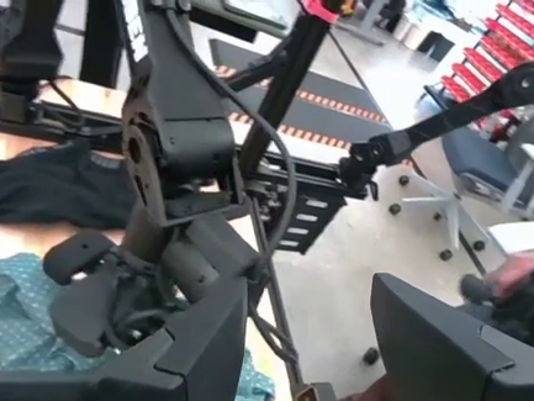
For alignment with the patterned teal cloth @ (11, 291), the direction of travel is left.
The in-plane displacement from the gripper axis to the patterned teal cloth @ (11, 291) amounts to 29 centimetres to the left and 15 centimetres down.
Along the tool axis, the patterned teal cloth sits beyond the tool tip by 27 centimetres.
